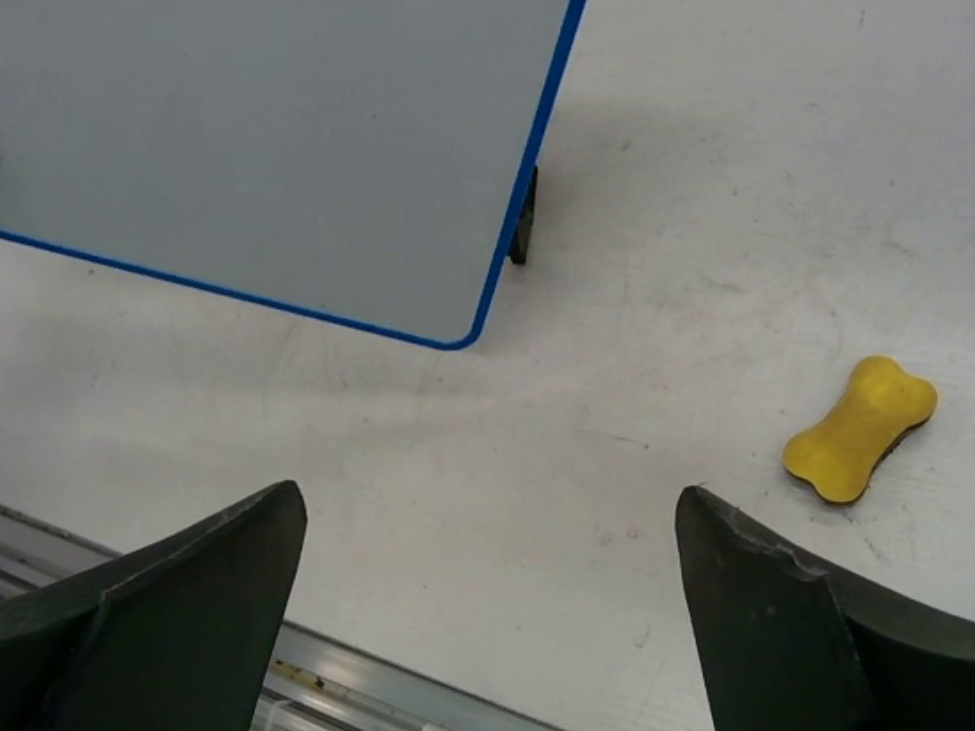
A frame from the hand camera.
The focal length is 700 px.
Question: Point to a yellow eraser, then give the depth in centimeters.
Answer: (860, 431), 33.0 centimetres

